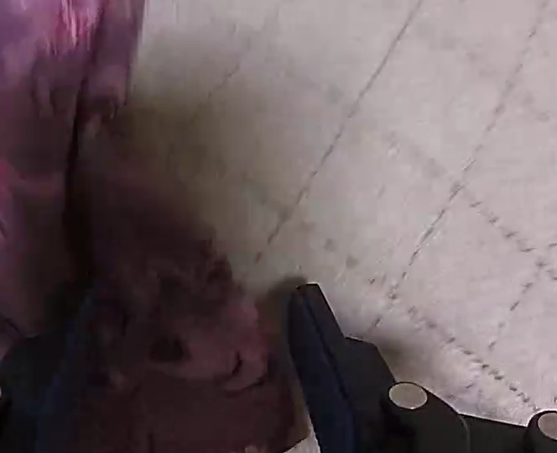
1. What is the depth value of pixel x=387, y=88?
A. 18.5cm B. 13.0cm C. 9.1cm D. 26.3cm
B
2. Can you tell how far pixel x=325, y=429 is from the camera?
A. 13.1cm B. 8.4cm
B
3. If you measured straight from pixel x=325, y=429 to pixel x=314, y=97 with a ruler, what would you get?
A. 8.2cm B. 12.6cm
A
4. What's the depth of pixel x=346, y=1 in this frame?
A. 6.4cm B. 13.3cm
B
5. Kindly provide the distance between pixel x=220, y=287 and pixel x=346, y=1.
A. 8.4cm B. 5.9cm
A
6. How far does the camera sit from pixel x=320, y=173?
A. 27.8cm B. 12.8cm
B
